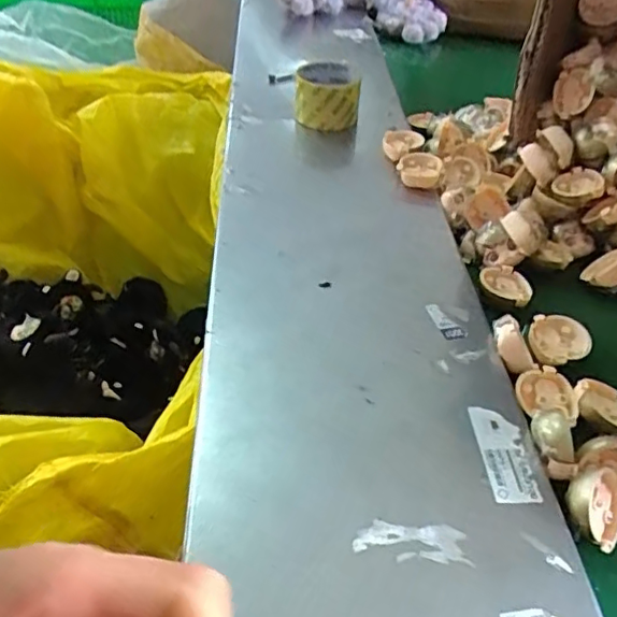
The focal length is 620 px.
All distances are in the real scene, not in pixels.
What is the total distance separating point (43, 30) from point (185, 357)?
82.5 centimetres

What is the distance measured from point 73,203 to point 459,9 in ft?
2.519

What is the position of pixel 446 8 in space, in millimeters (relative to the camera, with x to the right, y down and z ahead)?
(244, -531, 1099)

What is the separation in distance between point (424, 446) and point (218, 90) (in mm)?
792

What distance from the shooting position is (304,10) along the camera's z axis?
1.052 m

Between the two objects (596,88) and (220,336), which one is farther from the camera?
(596,88)

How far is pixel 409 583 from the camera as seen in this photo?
14.32 inches

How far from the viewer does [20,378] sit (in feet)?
2.519

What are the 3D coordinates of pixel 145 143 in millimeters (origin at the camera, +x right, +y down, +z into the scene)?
(-252, -256, 962)

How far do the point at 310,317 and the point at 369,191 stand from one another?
0.729 ft

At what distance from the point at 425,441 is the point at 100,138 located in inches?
29.60

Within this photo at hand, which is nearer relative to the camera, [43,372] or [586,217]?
[586,217]

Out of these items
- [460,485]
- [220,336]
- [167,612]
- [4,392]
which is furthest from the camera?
[4,392]

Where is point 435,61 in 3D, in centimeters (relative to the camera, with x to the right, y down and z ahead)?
(21.1, -40.9, 102.9)

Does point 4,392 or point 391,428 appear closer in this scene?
point 391,428

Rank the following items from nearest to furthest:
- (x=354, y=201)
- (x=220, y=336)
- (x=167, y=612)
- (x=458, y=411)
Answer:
(x=167, y=612) < (x=458, y=411) < (x=220, y=336) < (x=354, y=201)

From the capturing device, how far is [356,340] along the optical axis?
515 millimetres

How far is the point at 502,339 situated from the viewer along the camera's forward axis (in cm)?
49.5

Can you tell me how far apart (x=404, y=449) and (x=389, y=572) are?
8.9 cm

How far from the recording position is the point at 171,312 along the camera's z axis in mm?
1076

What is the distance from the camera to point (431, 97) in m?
1.030

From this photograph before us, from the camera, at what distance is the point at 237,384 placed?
1.556 ft

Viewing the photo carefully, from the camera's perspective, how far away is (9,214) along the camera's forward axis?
3.157ft
